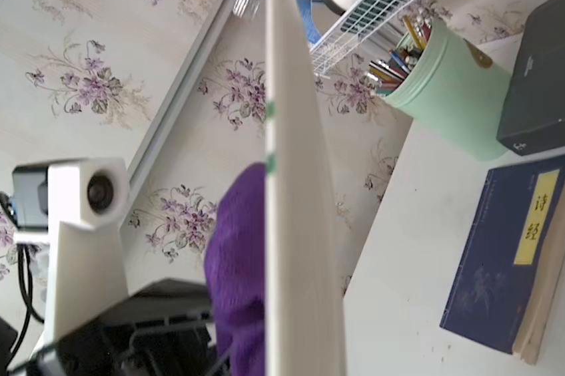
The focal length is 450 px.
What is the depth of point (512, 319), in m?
0.410
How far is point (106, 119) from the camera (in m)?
0.706
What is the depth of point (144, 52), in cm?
72.9
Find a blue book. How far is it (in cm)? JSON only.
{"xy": [529, 203], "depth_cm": 46.0}
